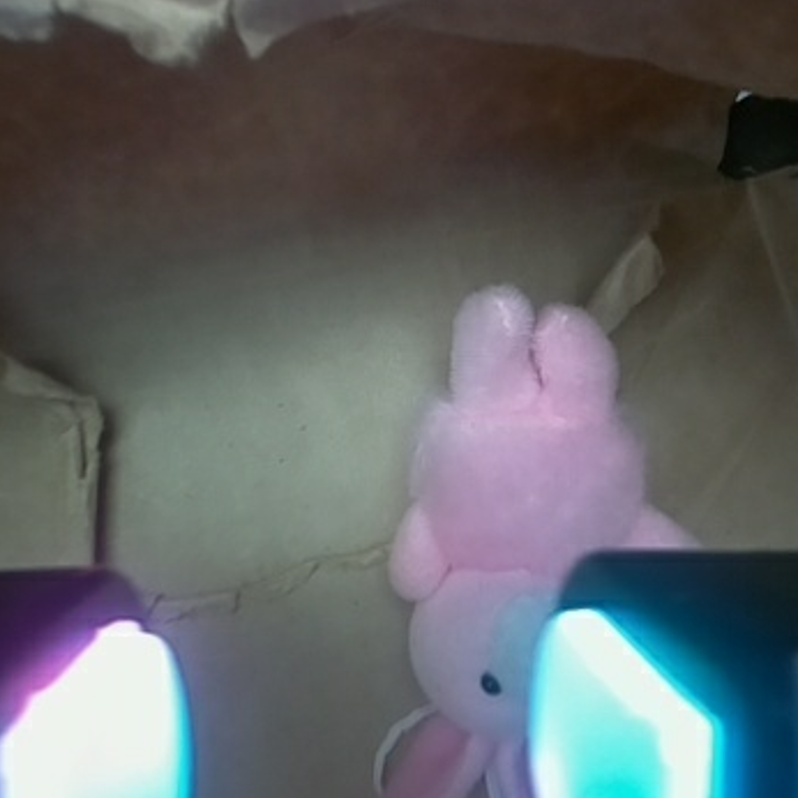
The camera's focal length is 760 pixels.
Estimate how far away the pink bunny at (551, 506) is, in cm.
13.8
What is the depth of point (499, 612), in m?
0.12
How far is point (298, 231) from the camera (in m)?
0.16
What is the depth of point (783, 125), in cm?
14.6
